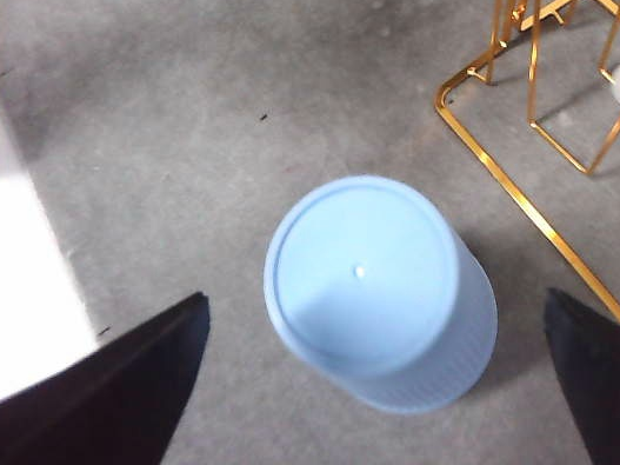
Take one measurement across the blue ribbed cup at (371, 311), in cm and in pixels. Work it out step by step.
Actual size ~ 6.0 cm
Endpoints: (325, 376), (440, 215)
Size in the image = sqrt((440 - 325)**2 + (376 - 215)**2) = 198 px
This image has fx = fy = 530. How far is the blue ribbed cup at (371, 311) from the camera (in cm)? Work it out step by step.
Distance from the camera = focal length * actual size / size in the image = 530 * 6.0 / 198 = 16.1 cm
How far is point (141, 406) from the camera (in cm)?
9.4
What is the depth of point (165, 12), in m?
0.390
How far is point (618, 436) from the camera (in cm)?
9.2
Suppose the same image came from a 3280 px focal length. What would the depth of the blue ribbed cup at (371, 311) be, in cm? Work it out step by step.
Distance from the camera = focal length * actual size / size in the image = 3280 * 6.0 / 198 = 99.4 cm
